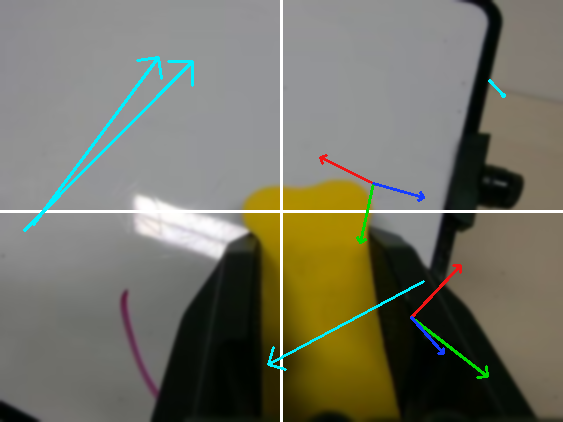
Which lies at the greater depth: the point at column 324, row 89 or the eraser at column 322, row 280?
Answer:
The point at column 324, row 89.
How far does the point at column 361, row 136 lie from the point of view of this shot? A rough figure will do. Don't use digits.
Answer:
Thirteen centimetres.
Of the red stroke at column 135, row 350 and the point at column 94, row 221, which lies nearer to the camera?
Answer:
The red stroke at column 135, row 350.
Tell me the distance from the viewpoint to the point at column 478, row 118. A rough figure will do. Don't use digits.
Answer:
Thirteen centimetres.
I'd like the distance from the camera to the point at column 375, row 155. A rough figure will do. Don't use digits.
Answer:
Thirteen centimetres.
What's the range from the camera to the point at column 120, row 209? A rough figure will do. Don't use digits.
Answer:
Fourteen centimetres.
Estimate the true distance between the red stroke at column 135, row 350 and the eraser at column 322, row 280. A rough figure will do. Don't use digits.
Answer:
Seven centimetres.
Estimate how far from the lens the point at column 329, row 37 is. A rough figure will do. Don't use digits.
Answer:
Fifteen centimetres.
